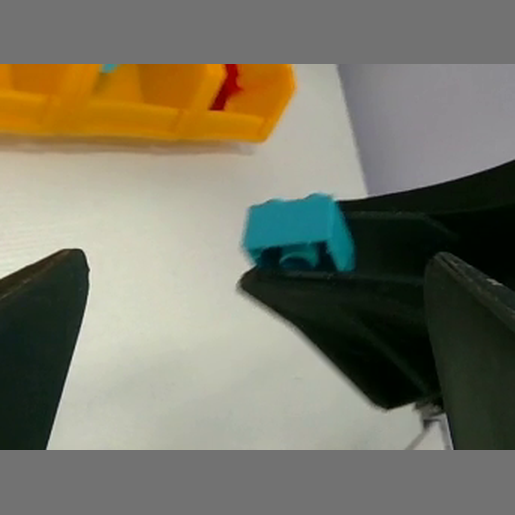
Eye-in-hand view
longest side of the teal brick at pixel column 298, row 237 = 3.8 cm.
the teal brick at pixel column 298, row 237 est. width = 2.5 cm.
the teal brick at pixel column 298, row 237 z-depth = 19.8 cm.
